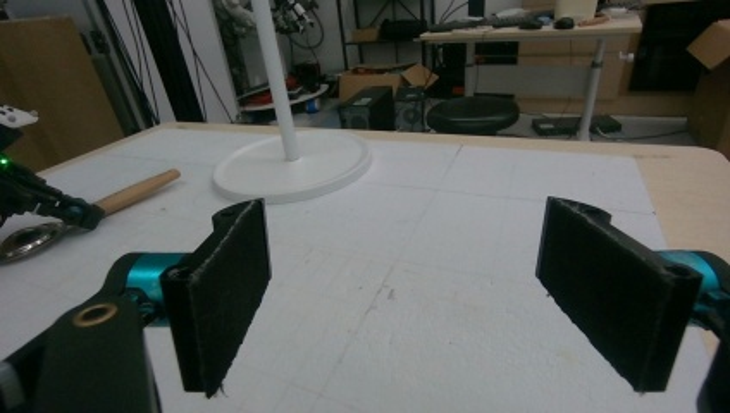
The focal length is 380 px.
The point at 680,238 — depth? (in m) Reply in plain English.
The distance between the lens and the point at 680,238 is 0.299 metres.

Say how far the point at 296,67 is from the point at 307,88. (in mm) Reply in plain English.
In the real scene, the point at 296,67 and the point at 307,88 are separated by 305 millimetres, point to point.

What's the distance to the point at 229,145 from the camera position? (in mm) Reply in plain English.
In camera coordinates, the point at 229,145 has a depth of 609 millimetres.

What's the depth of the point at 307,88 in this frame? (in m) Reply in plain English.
Relative to the camera, the point at 307,88 sits at a depth of 3.364 metres.

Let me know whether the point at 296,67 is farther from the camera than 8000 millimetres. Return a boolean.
False

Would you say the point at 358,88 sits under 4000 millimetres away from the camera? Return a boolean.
True

